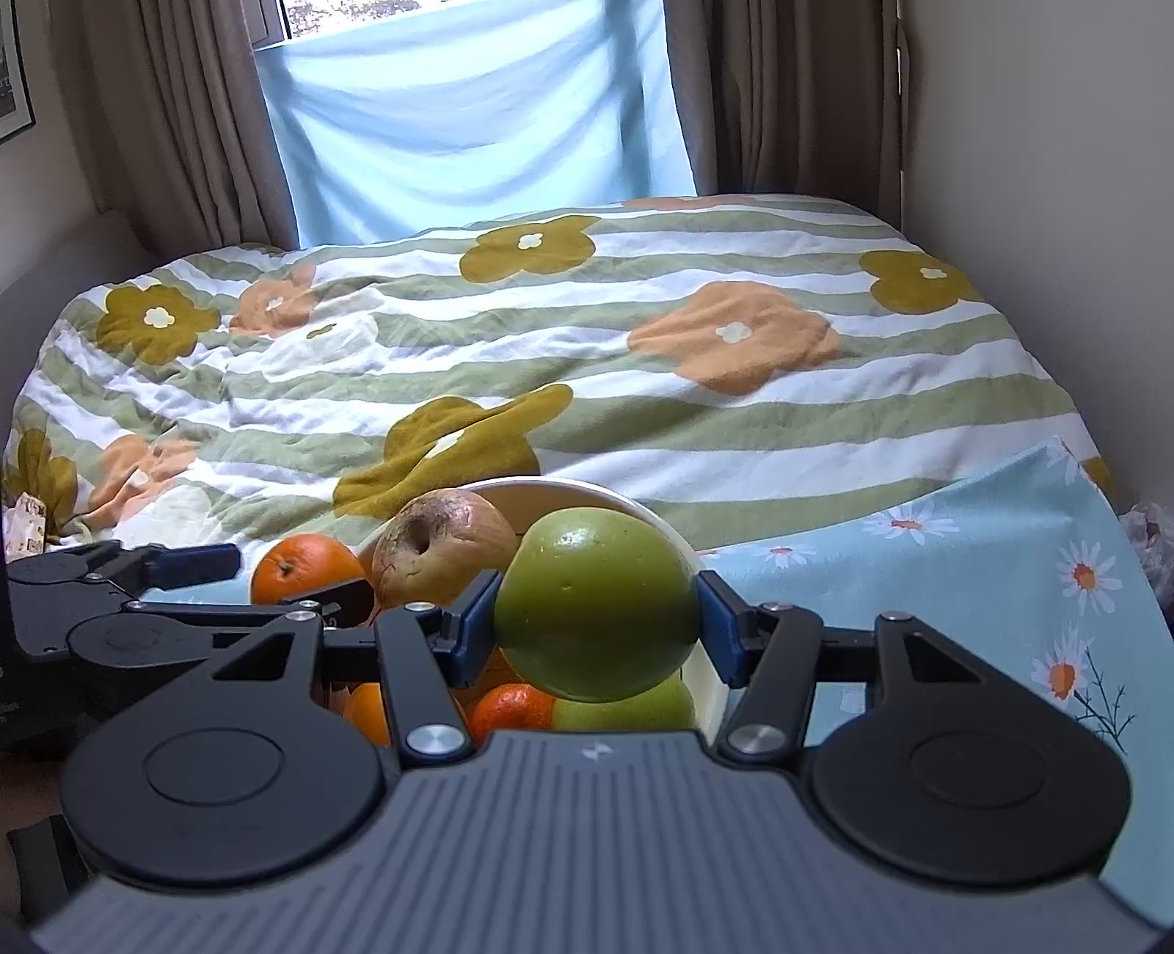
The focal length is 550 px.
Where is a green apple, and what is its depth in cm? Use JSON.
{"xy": [596, 614], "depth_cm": 11.3}
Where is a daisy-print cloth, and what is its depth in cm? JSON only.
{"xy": [1017, 561], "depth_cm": 24.1}
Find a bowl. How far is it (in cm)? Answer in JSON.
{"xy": [523, 498], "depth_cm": 29.1}
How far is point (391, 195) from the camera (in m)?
1.35
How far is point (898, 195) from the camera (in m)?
1.11
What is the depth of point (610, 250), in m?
0.94
